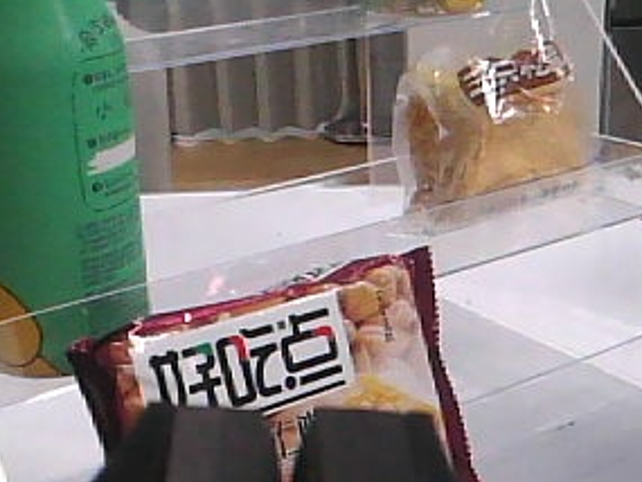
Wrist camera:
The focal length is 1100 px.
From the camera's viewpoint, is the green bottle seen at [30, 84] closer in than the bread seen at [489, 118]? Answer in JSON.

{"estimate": true}

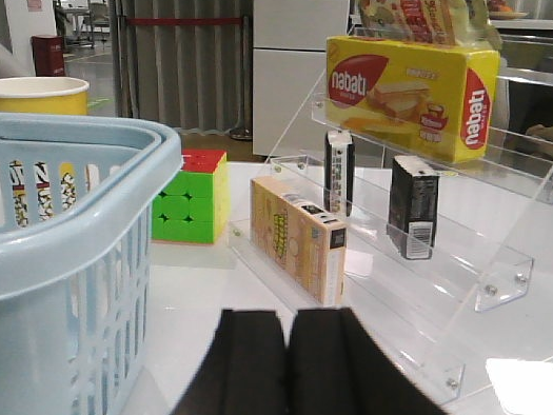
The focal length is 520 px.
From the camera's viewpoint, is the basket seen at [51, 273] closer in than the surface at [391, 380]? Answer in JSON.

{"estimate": false}

